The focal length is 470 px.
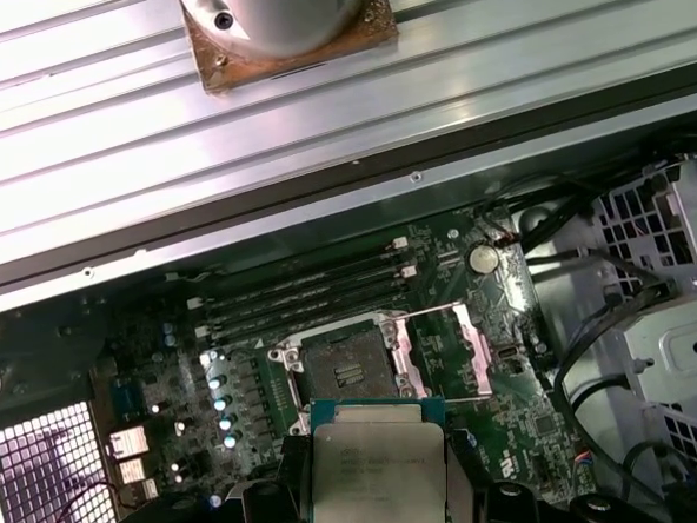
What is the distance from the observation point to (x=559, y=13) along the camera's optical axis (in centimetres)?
36.0

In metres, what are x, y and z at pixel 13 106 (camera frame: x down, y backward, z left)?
(-0.120, -0.361, 0.259)

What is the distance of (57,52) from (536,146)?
14.55 inches

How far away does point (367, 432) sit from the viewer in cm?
15.1

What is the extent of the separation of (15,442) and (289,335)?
164 mm

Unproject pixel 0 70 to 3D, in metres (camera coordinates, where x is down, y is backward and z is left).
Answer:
(-0.149, -0.363, 0.270)

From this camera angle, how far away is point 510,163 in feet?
0.61

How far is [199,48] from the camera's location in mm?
362

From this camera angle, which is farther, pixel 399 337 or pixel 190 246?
pixel 399 337

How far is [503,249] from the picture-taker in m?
0.33

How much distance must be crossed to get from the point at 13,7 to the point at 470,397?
45.8 centimetres

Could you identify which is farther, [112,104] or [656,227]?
[112,104]

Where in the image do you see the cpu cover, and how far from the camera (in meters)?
(452, 350), 0.327 meters

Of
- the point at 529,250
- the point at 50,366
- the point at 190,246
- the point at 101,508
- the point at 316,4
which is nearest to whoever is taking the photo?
the point at 190,246

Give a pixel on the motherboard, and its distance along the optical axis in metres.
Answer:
(542, 419), 0.321 metres

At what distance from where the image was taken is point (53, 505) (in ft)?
0.80

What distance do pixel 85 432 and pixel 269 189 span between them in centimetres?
21.0

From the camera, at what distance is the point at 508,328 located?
0.33 metres

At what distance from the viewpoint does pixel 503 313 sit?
329 mm
